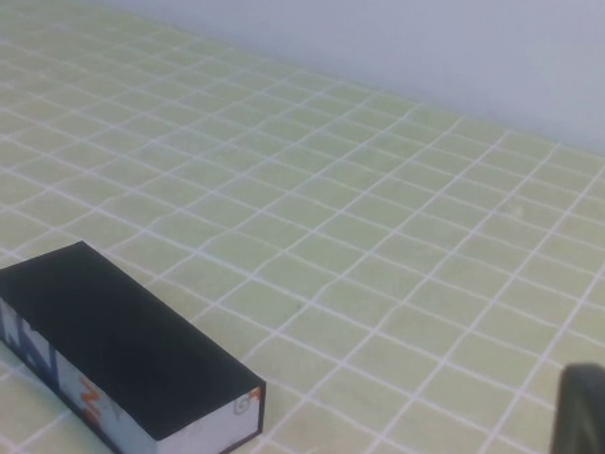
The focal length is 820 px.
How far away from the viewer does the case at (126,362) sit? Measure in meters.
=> 0.416 meters.
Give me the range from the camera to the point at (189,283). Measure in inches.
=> 21.3 inches.
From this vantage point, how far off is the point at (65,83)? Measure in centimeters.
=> 82.3 centimeters.
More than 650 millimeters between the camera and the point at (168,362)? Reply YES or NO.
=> NO.
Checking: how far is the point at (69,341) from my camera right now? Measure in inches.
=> 16.9 inches.
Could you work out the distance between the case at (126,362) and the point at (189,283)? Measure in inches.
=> 5.1 inches.
